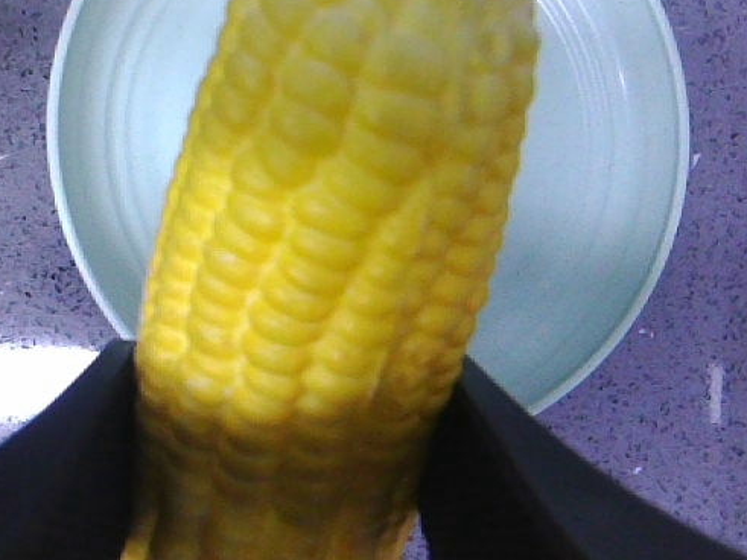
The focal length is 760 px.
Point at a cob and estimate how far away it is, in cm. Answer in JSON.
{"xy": [332, 233], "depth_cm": 8.7}
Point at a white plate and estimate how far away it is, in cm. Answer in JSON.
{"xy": [598, 194], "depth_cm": 24.9}
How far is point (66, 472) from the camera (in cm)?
7.9
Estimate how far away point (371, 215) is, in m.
0.085
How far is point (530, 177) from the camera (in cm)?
25.7
